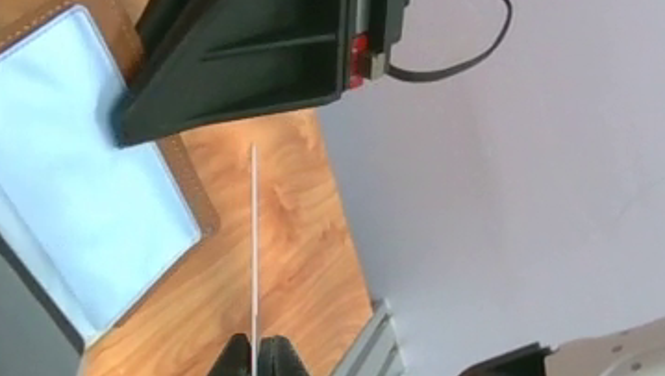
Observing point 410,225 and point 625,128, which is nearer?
point 625,128

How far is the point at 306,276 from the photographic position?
0.55m

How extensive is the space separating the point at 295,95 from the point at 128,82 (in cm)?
5.8

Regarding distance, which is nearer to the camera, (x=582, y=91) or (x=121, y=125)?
(x=121, y=125)

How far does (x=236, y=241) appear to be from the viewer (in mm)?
445

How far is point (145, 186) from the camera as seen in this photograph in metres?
0.27

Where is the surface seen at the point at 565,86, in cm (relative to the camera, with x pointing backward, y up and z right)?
(-68.9, 8.3, 19.1)

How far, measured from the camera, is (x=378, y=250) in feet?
2.46

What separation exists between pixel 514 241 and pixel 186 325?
1.408ft

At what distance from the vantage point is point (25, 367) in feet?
0.72

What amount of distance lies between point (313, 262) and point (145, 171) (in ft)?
1.01

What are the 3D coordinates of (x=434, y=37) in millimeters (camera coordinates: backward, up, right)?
(-700, 126, 84)

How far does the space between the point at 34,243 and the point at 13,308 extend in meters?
0.02

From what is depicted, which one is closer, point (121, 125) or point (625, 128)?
point (121, 125)

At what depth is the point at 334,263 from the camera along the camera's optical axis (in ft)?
2.02

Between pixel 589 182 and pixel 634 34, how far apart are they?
0.12m

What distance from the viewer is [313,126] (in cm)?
66.6

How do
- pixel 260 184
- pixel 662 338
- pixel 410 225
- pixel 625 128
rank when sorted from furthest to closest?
pixel 410 225
pixel 625 128
pixel 260 184
pixel 662 338

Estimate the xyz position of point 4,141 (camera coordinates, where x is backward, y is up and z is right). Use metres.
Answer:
(-0.229, 0.014, -0.096)

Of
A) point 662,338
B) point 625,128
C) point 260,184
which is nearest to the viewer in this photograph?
point 662,338

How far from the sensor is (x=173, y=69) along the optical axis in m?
0.25

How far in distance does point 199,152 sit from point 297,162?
0.18 meters

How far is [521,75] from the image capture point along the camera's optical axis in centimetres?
69.3
